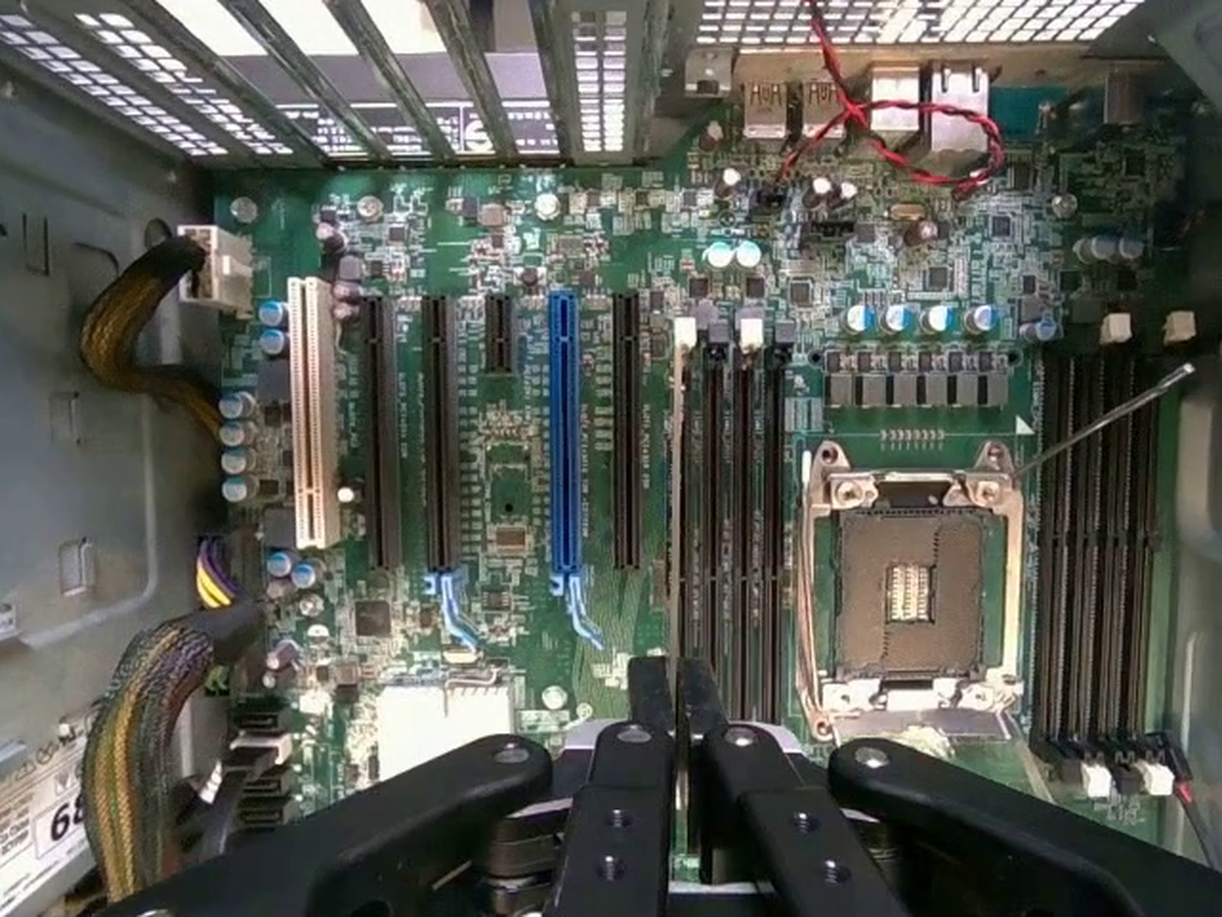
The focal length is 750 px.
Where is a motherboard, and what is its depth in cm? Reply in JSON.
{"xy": [566, 421], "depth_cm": 24.0}
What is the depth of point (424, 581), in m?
0.252
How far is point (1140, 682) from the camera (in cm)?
25.4
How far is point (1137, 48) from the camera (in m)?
0.210
